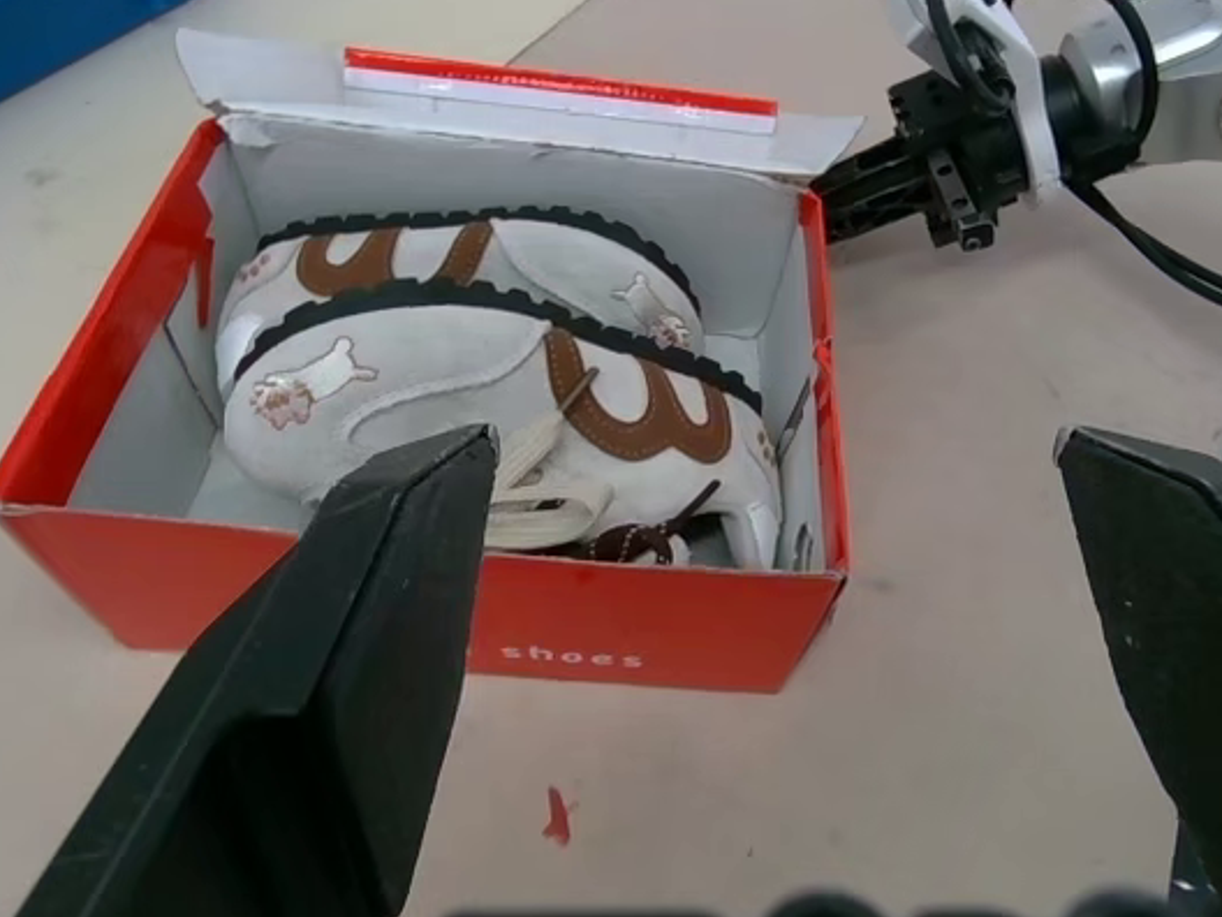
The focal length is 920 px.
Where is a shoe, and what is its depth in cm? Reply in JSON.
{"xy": [621, 424], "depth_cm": 25.0}
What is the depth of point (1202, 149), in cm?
35.5
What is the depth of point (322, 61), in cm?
31.1
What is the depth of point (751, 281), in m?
0.34
